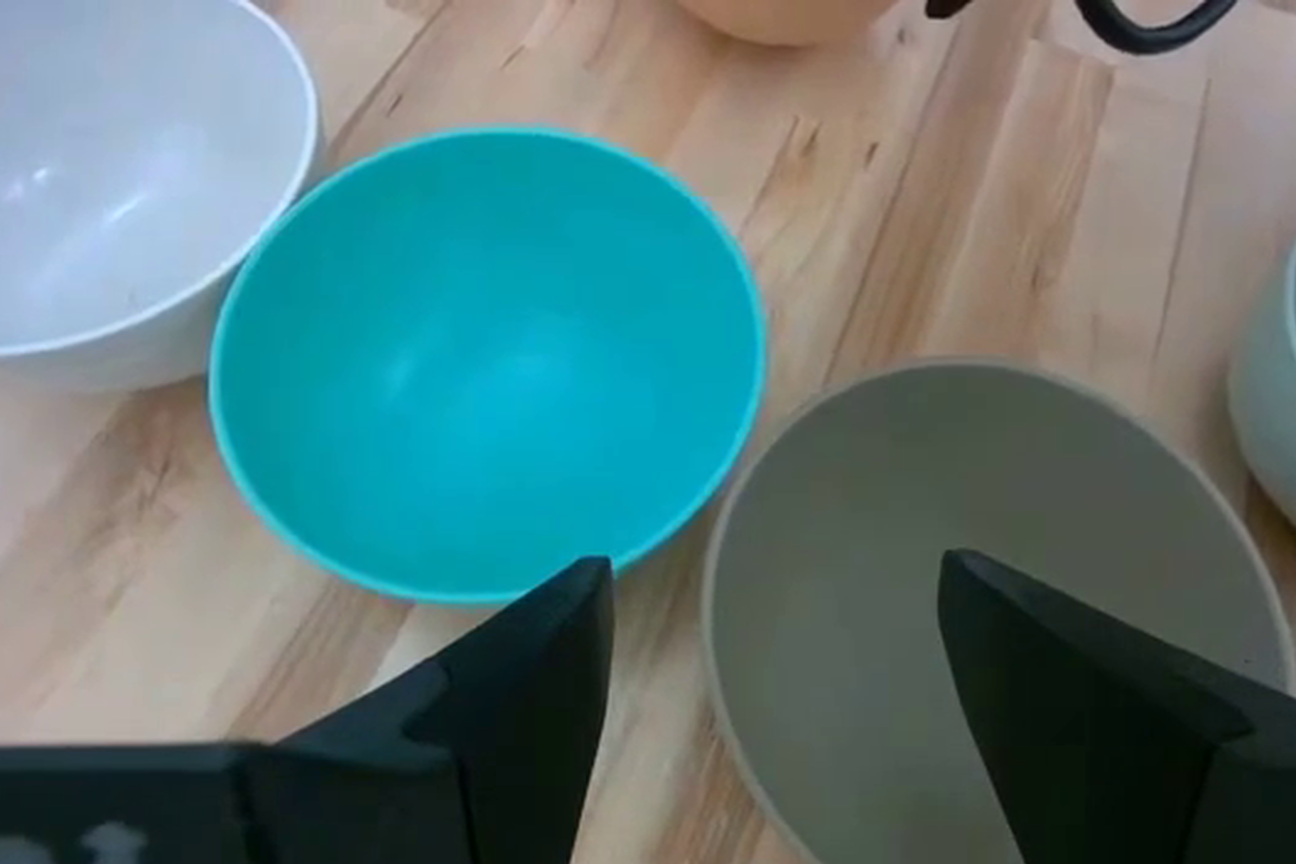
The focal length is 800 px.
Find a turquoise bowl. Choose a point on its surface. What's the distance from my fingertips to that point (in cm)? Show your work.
Where the fingertips would meet: pixel (773, 588), depth: about 11.0 cm
Turquoise bowl: pixel (487, 342), depth: about 28.2 cm
Ahead = object depth - fingertip depth = 28.2 - 11.0 = 17.2 cm
Right of the fingertips: about -8.5 cm
Down from the fingertips: about -5.7 cm
Total distance = sqrt(ahead^2 + right^2 + down^2) = sqrt(17.2^2 + (-8.5)^2 + (-5.7)^2) = 20.0 cm
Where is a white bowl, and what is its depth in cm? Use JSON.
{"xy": [116, 119], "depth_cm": 28.7}
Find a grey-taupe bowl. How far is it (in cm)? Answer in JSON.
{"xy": [951, 455], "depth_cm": 24.8}
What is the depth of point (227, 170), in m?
0.297
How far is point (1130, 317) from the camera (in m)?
0.328
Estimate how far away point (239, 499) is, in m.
0.273
